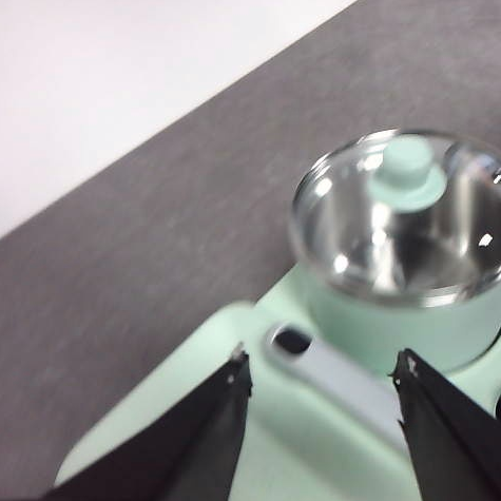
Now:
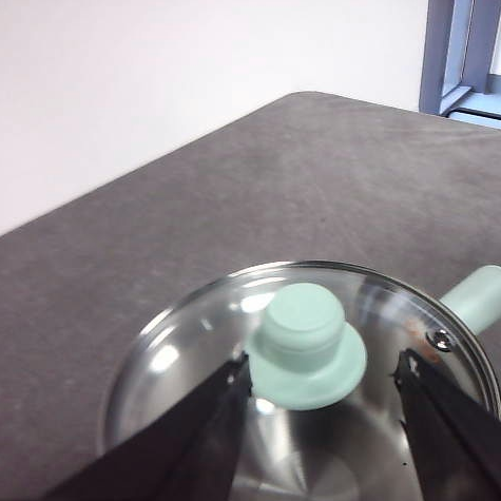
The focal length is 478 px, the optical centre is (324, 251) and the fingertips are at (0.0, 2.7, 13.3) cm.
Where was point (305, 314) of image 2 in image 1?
[409, 153]
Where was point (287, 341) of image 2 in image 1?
[398, 170]
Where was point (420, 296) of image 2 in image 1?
[485, 147]
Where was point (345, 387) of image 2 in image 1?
[432, 198]
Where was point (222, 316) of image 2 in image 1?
[353, 169]
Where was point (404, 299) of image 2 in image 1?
[474, 151]
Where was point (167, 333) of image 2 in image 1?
[325, 170]
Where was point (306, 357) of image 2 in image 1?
[408, 180]
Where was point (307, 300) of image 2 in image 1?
[410, 145]
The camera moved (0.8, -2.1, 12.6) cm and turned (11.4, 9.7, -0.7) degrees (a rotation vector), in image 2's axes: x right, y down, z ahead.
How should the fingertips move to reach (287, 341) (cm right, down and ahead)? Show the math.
Match in image 1: (398, 170)
Lens distortion: small
Without the rotation = (398, 170) rotated by (-11.4, -9.7, 0.7) degrees = (316, 267)
Parallax in y = 267 − 341 = -74 px
Pixels from centre = 267 − 251 = 16 px
Depth = (focal length × move down − pixels from centre × move ahead) / parallax = (478 × (-2.1) − 16 × 12.6) / (-74) = (-1003.8 − 201.6) / (-74) = -1205.4 / (-74) = 16.3 cm
Right of the camera = (x − centre x) × depth / focal length = (287 − 324) × 16.3 / 478 = -1.3 cm
Down from the camera = (y − centre y) × depth / focal length = (341 − 251) × 16.3 / 478 = 3.1 cm
From the fingertips = (right, down, depth) − fingertips = (-1.3, 3.1, 16.3) − (0.0, 2.7, 13.3) = (-1.3, 0.4, 3.0) cm
Between the fingers? no
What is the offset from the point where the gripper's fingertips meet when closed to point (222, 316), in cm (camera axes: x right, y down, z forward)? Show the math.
Match in image 1: (353, 169)
Lens distortion: small
Without the rotation = (353, 169) rotated by (-11.4, -9.7, 0.7) degrees = (272, 265)
Parallax in y = 265 − 316 = -51 px
Pixels from centre = 265 − 251 = 14 px
Depth = (focal length × move down − pixels from centre × move ahead) / parallax = (478 × (-2.1) − 14 × 12.6) / (-51) = (-1003.8 − 176.4) / (-51) = -1180.2 / (-51) = 23.1 cm
Right of the camera = (x − centre x) × depth / focal length = (222 − 324) × 23.1 / 478 = -4.9 cm
Down from the camera = (y − centre y) × depth / focal length = (316 − 251) × 23.1 / 478 = 3.1 cm
From the fingertips = (right, down, depth) − fingertips = (-4.9, 3.1, 23.1) − (0.0, 2.7, 13.3) = (-4.9, 0.4, 9.8) cm
Between the fingers? no
